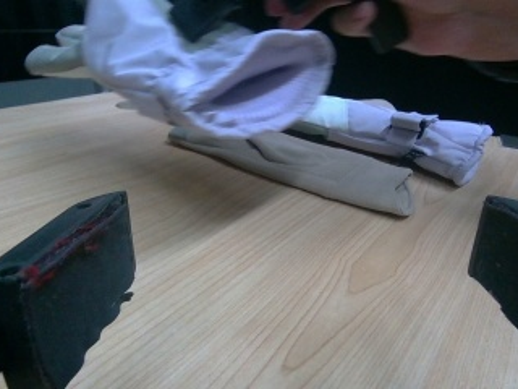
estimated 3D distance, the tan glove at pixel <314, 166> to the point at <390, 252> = 12.5 centimetres
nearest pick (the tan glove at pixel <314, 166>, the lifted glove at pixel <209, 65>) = the lifted glove
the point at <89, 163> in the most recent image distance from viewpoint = 31.4 centimetres
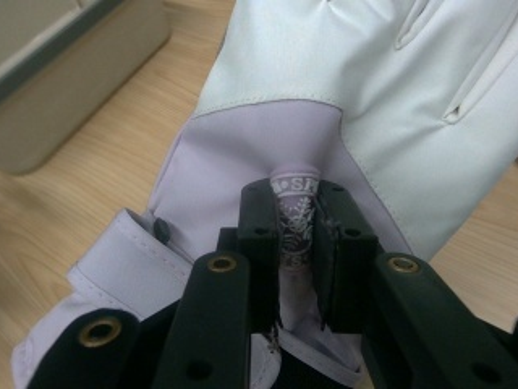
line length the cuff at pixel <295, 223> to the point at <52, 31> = 51.0 centimetres
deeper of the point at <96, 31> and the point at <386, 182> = the point at <96, 31>
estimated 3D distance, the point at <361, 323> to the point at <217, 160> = 5.6 centimetres
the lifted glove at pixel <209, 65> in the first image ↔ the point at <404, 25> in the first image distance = 12.3 centimetres
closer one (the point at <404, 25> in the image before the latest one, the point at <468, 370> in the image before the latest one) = the point at <468, 370> in the image before the latest one
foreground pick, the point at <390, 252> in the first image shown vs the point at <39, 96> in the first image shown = the point at <390, 252> in the first image shown
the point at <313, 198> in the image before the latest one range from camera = 27.4 centimetres
